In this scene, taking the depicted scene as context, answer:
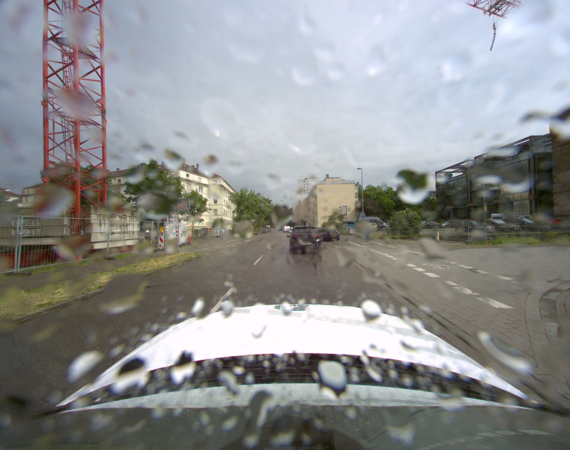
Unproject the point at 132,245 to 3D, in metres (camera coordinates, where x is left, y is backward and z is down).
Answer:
(11.56, -15.73, 1.57)

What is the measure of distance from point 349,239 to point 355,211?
49.4 meters

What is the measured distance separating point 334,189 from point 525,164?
41598 mm

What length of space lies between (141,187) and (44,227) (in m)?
11.4

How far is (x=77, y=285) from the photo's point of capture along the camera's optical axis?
570cm

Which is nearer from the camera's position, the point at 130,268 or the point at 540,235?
the point at 130,268

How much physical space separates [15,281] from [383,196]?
75.6m

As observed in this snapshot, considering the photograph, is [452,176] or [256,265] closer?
[256,265]

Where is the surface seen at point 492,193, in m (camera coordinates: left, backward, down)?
(-45.50, -47.67, -6.64)

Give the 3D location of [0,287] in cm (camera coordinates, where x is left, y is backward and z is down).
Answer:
(754, -557, 164)

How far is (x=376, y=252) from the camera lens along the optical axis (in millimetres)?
11159

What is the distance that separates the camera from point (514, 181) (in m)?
42.8

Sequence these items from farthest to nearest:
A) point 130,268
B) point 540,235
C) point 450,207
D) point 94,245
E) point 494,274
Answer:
point 450,207 → point 540,235 → point 94,245 → point 130,268 → point 494,274

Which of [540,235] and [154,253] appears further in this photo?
[540,235]

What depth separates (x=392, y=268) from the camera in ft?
22.2

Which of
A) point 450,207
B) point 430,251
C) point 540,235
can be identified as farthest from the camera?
point 450,207

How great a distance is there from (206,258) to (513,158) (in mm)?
60948

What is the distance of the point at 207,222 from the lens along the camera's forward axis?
2381 inches

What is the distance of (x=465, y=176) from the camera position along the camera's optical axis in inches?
2151

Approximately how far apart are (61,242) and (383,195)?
78350 mm

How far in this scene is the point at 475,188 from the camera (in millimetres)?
53058

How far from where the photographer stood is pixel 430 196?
62.4 m

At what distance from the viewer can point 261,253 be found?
11.9m
